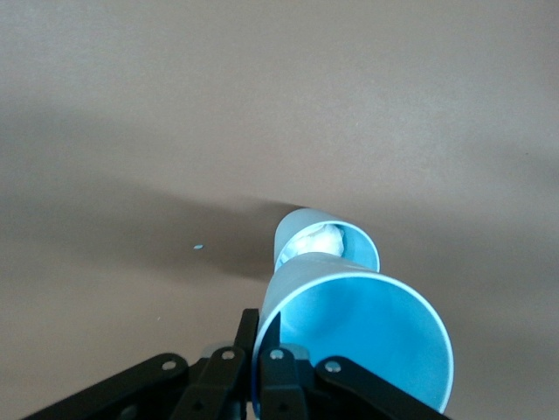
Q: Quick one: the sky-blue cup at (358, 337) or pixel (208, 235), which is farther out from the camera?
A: pixel (208, 235)
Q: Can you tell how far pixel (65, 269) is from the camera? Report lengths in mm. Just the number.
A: 292
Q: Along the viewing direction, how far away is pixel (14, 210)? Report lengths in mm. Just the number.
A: 275
